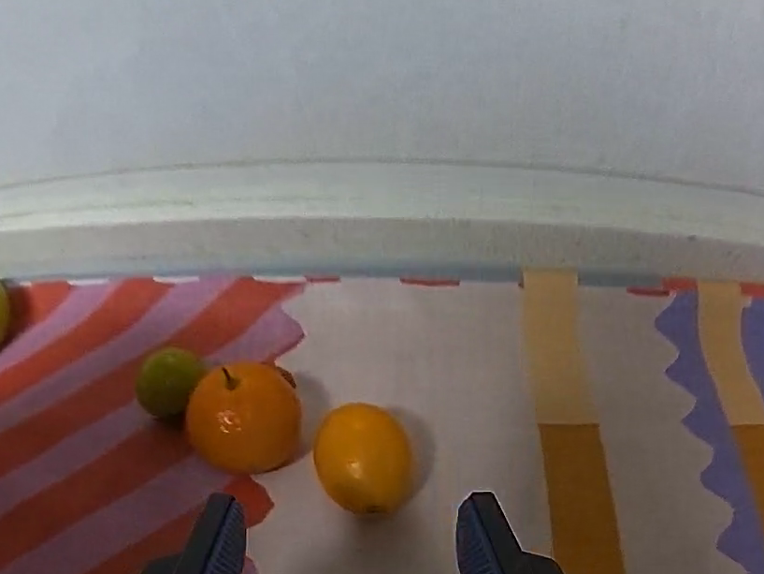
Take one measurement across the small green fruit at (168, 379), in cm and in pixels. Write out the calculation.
Real size ≈ 2.9 cm
Edges: (149, 414), (185, 349)
Size in pixels = √((185 − 149)² + (414 − 349)²) = 74 px
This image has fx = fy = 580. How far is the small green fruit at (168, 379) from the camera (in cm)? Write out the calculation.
Distance = focal length × real size / size in pixels = 580 × 2.9 / 74 = 22.7 cm
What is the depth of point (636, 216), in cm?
22.9
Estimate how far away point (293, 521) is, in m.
0.19
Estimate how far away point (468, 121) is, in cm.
22.0
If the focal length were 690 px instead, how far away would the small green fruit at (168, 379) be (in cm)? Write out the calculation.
Distance = focal length × real size / size in pixels = 690 × 2.9 / 74 = 27.0 cm
